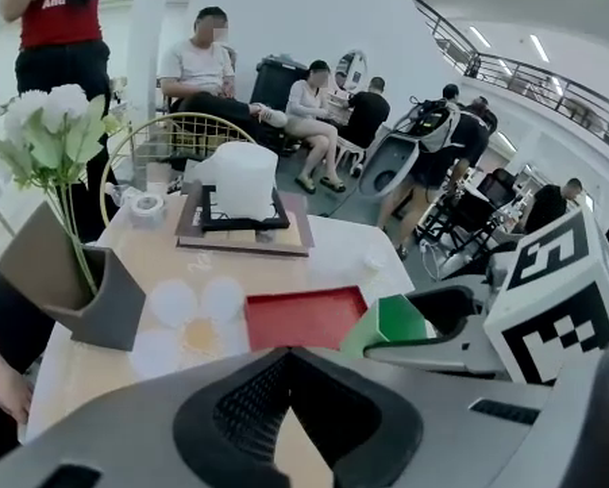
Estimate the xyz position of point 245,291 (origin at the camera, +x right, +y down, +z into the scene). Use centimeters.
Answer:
(-8.8, 7.1, 28.9)

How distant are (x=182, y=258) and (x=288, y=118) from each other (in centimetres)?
190.4

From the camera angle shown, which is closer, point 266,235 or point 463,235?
point 266,235

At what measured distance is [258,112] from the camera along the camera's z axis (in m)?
1.203

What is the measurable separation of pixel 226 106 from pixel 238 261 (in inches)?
44.91

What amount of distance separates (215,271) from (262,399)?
25.0 cm

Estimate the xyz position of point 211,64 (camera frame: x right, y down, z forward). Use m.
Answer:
(-0.602, -1.231, 1.033)

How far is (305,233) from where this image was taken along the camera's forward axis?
0.375 meters

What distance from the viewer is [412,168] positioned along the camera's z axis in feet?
4.098

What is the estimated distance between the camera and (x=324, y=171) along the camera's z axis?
6.348ft

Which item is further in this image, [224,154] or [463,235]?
[463,235]

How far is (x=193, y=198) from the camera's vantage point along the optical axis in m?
0.334

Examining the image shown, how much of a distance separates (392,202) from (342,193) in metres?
0.653

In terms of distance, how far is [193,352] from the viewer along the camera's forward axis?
0.207 m

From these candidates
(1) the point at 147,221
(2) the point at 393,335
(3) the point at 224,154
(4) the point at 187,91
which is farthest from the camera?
(4) the point at 187,91

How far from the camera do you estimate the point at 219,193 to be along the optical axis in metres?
0.300

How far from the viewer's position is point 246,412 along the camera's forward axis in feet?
0.214
